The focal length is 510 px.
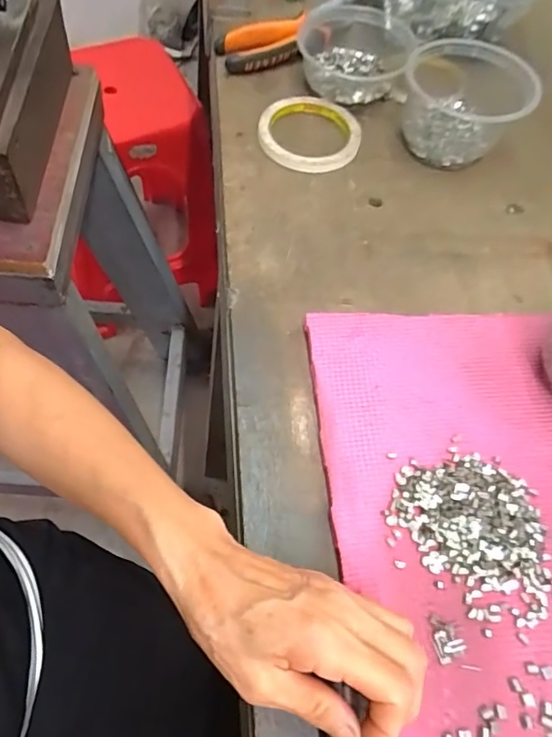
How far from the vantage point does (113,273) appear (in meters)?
0.893

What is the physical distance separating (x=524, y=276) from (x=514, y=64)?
0.207m

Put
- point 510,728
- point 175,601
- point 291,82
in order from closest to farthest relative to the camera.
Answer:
point 175,601, point 510,728, point 291,82

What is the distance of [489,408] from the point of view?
0.395 m

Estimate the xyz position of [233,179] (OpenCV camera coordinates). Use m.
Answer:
(-0.043, -0.168, 0.488)

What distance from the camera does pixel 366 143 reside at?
55.3 centimetres

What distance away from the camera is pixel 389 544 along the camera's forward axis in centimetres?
33.0

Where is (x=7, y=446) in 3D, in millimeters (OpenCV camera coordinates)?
(-175, 51, 308)

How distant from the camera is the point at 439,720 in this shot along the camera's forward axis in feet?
0.926

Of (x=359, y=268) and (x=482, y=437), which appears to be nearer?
(x=482, y=437)

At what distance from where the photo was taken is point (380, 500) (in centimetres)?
34.5

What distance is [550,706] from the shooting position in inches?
11.61

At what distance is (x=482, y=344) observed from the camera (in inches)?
16.77

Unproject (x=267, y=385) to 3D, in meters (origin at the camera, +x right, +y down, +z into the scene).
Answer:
(-0.009, 0.015, 0.390)

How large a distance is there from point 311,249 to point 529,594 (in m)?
0.301

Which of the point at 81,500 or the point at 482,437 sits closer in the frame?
the point at 81,500

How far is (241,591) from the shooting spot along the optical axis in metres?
0.245

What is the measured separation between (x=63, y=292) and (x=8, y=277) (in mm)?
55

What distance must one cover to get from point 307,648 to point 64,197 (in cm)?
48.8

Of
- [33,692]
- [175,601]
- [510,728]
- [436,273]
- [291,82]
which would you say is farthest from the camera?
[291,82]

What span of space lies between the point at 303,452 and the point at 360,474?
4.2cm

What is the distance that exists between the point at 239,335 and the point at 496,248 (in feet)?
0.808

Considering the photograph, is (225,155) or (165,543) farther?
(225,155)
